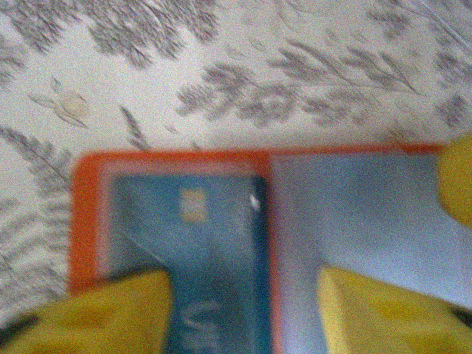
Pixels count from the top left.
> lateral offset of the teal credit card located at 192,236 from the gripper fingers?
The horizontal offset in the image from the tool tip to the teal credit card located at 192,236 is 18 millimetres left.
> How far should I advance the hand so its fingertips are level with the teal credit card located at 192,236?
In the gripper's forward direction, the gap from the tips to the teal credit card located at 192,236 measures 11 millimetres.
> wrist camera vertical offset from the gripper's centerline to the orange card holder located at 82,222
The gripper's vertical error to the orange card holder located at 82,222, expressed in its own frame, is 17 millimetres up.
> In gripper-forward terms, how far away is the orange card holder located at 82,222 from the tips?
For the fingertips to be even with the orange card holder located at 82,222, the arm must advance 9 millimetres.
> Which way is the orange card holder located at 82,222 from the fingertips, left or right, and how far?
Centering the tool tip on the orange card holder located at 82,222 calls for a sideways translation of 53 millimetres left.
